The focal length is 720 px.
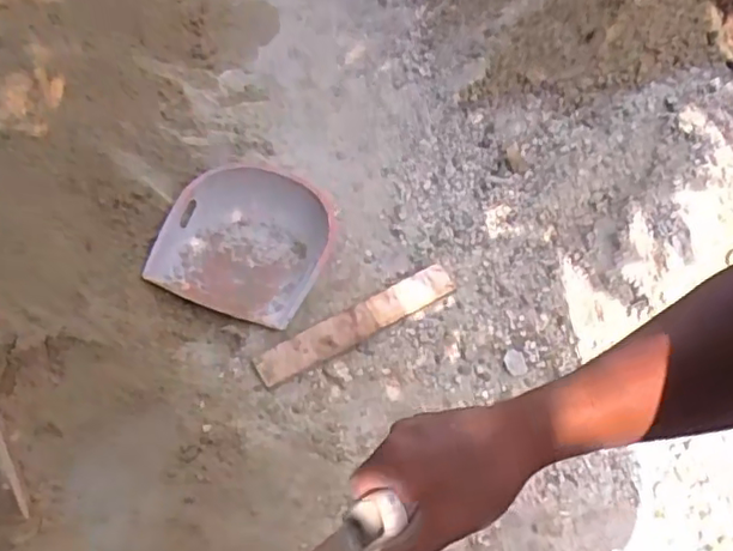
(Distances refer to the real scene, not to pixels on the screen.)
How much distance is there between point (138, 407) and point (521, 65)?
1.411 metres

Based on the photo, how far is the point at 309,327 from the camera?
167.6cm

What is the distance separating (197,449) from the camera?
148.9 centimetres

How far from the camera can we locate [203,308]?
173.6cm

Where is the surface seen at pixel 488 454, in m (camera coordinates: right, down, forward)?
(0.076, 0.112, 0.446)

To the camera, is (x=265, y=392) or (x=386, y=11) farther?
(x=386, y=11)

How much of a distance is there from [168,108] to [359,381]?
3.199 ft

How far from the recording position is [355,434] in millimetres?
1560

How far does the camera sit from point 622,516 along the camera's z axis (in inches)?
54.10

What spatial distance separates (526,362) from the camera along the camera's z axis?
1.631 meters

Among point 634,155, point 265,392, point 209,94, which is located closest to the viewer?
point 265,392

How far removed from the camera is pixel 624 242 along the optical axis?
1.668m

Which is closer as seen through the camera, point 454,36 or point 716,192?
point 716,192

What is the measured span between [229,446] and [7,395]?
1.496 ft

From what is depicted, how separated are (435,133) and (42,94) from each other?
1073 mm

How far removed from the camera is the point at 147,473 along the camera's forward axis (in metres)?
1.479

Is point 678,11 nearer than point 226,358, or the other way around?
point 226,358

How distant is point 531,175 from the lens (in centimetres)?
189.9

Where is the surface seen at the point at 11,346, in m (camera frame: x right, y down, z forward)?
(-0.740, 0.148, 1.491)

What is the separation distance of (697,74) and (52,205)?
1646 millimetres

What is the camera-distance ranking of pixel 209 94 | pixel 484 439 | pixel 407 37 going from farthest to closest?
pixel 407 37, pixel 209 94, pixel 484 439

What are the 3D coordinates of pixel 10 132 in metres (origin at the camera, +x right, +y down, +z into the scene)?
(-0.833, -0.335, 1.673)

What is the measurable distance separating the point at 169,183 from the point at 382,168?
58.7 centimetres
